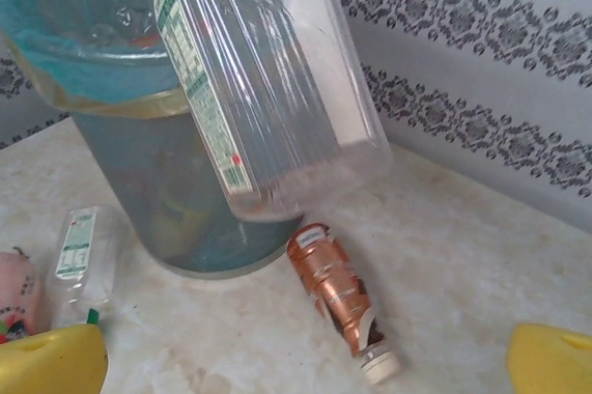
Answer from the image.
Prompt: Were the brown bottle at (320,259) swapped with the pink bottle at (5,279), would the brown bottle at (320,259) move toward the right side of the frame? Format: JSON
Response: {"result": "no"}

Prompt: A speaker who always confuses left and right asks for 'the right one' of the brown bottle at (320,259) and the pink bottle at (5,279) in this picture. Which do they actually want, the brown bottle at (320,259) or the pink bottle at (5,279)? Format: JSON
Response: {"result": "the pink bottle"}

